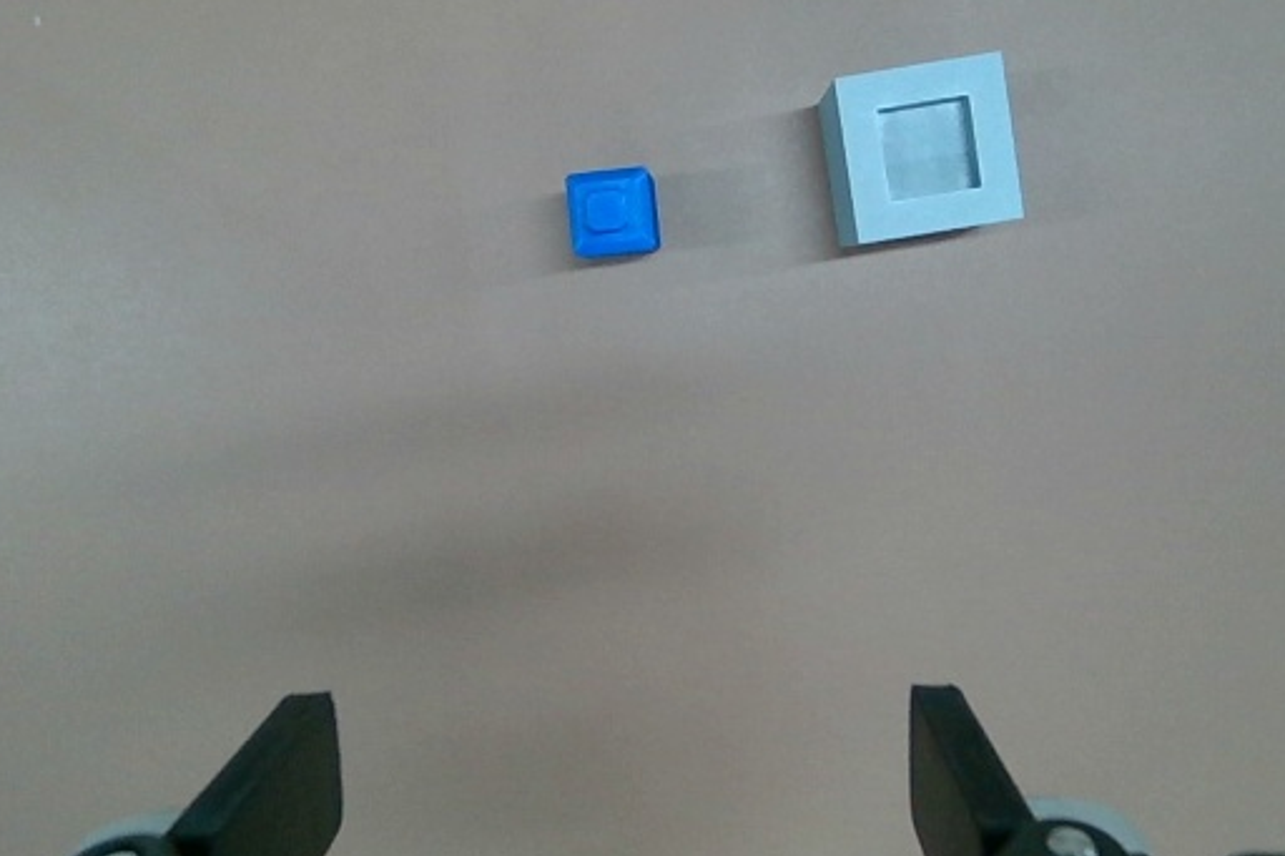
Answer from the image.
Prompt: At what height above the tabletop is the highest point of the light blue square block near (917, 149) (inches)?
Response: 3.0 inches.

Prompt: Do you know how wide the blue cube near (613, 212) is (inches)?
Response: 1.9 inches.

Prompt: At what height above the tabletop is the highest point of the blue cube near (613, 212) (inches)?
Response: 2.8 inches.

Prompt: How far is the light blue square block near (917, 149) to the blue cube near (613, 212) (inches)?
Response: 6.7 inches.

